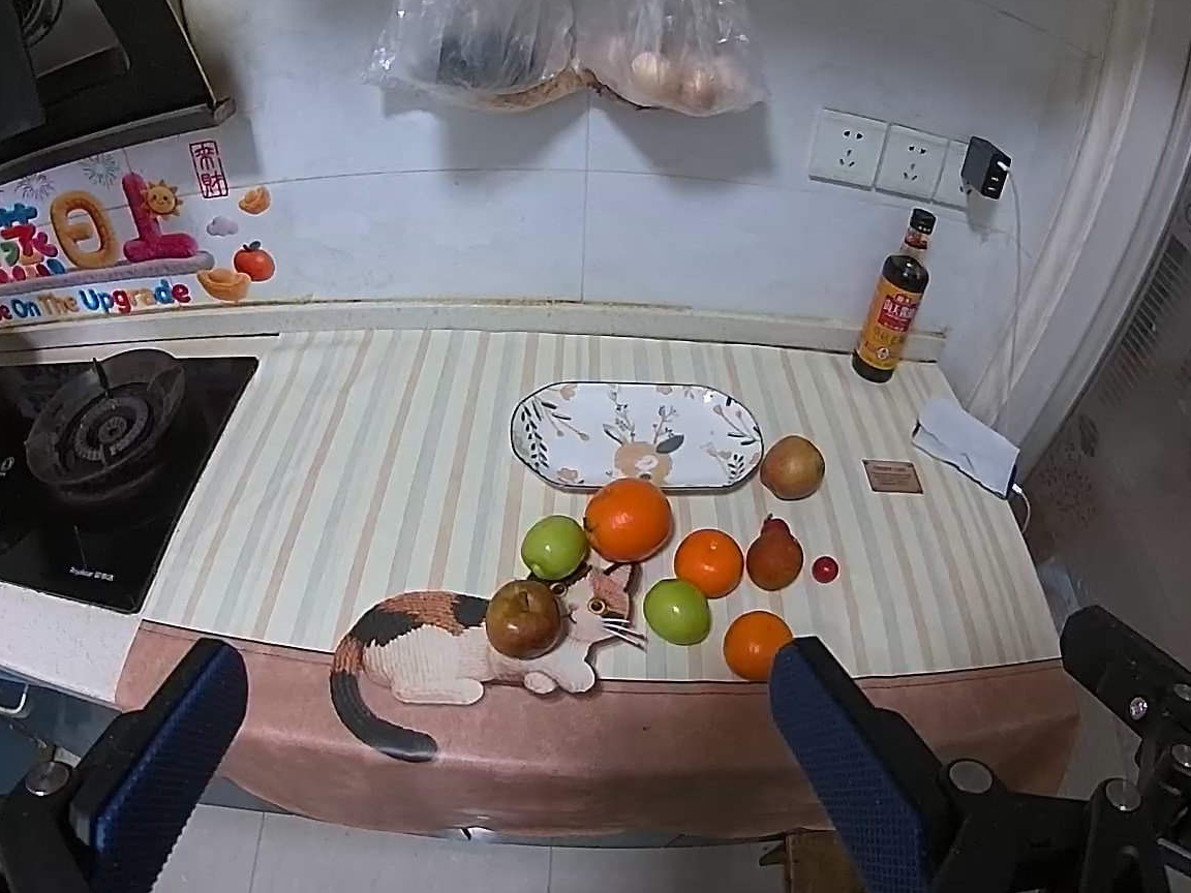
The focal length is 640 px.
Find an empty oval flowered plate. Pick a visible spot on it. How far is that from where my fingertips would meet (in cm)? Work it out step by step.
Where the fingertips would meet: pixel (506, 621), depth ≈ 13.1 cm
Empty oval flowered plate: pixel (543, 428), depth ≈ 71.4 cm
Forward = object depth − fingertip depth = 71.4 − 13.1 = 58.3 cm
Right of the fingertips ≈ 4.0 cm
Down from the fingertips ≈ -6.5 cm
Distance = √(forward² + right² + down²) = √(58.3² + 4.0² + (-6.5)²) = 58.8 cm
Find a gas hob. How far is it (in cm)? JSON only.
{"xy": [87, 438], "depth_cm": 71.2}
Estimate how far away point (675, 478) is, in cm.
65.9
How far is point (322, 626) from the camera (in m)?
0.563
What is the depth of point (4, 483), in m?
0.684
